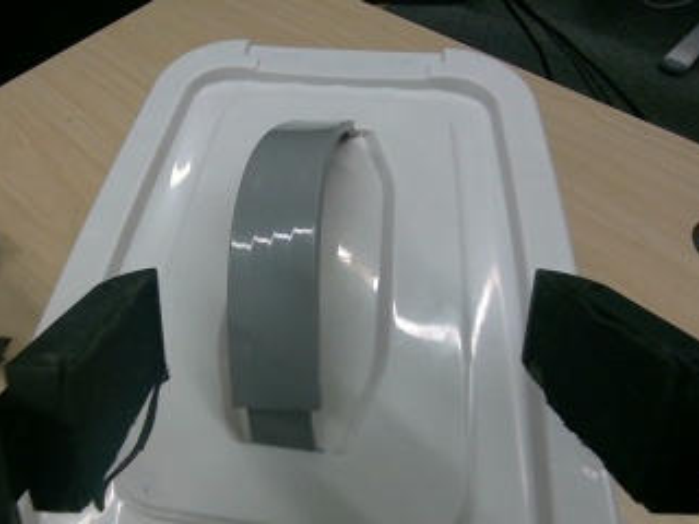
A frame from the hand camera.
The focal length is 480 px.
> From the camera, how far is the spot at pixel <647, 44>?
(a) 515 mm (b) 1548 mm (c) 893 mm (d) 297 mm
(b) 1548 mm
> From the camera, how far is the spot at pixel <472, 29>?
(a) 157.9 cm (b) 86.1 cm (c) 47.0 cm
(a) 157.9 cm
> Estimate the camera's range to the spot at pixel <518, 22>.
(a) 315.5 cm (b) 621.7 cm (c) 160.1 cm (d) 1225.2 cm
(c) 160.1 cm
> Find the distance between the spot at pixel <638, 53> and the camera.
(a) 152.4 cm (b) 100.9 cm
(a) 152.4 cm
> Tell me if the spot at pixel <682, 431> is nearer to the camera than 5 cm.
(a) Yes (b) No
(b) No
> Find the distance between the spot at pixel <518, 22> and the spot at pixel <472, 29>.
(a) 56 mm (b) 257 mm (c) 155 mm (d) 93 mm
(c) 155 mm
